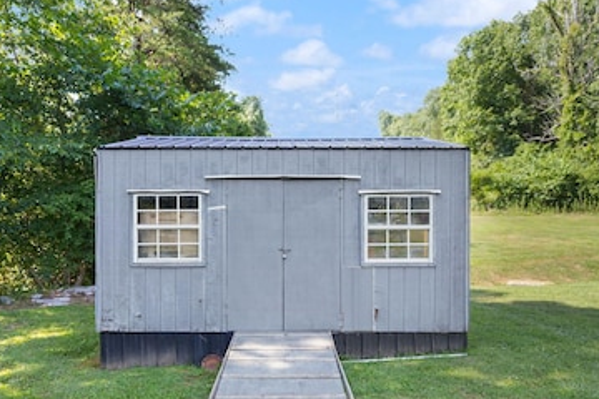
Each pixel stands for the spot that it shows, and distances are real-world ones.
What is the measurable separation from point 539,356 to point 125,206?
221 inches

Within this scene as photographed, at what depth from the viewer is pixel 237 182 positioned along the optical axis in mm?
6035

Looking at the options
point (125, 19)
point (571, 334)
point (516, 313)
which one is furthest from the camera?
point (125, 19)

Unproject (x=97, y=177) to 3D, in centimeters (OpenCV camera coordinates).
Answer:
(-252, -26, 590)

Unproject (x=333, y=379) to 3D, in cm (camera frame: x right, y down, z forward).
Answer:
(33, 176, 445)

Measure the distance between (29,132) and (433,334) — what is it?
967 centimetres

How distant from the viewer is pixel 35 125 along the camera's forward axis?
11.1 m

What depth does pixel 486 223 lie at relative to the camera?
19.9 meters

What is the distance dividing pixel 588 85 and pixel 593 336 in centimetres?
2603

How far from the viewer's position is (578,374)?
5302 millimetres

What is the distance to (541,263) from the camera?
13.5 meters

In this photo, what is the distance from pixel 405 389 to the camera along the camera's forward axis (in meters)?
4.78

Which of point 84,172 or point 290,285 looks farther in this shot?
point 84,172

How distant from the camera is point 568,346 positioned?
6450mm

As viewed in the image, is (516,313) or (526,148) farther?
(526,148)

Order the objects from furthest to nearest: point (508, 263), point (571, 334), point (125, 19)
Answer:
point (125, 19)
point (508, 263)
point (571, 334)

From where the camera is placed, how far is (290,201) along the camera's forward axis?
604 cm

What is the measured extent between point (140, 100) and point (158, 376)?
7.91 meters

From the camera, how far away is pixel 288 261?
5.98 m

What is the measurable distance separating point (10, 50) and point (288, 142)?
30.5ft

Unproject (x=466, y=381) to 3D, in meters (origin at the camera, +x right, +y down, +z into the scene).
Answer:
(1.83, 2.01, 5.05)

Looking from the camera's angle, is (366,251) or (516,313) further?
(516,313)

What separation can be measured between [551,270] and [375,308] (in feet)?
30.9
